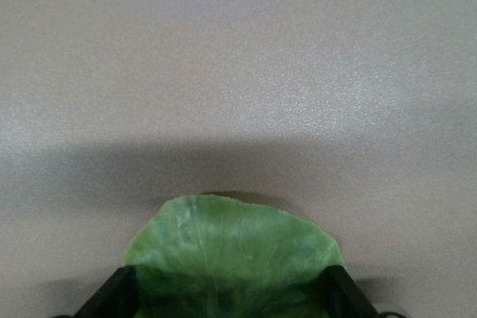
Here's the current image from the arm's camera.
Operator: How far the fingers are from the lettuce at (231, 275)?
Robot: Estimated at 38 mm.
